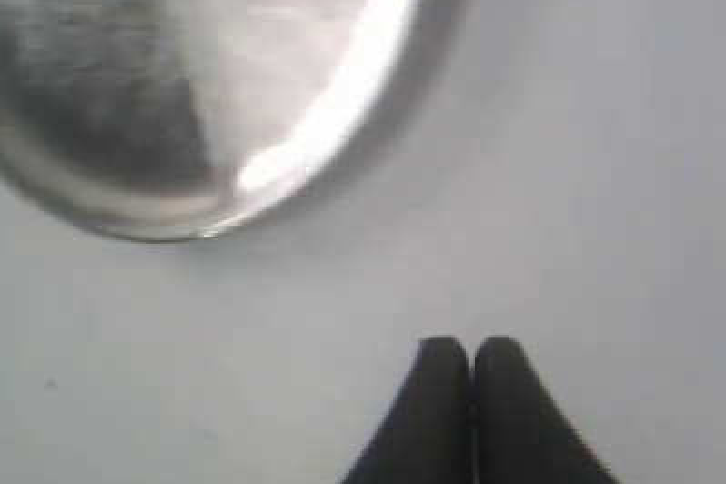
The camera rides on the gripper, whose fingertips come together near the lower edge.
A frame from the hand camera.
What distance along the pointing axis separates the jaws from the plate located at (326, 128) in cm? Number only. Answer: 20.2
Determine whether the plate located at (326, 128) is positioned to the right of the gripper in the frame. (Y/N) Answer: N
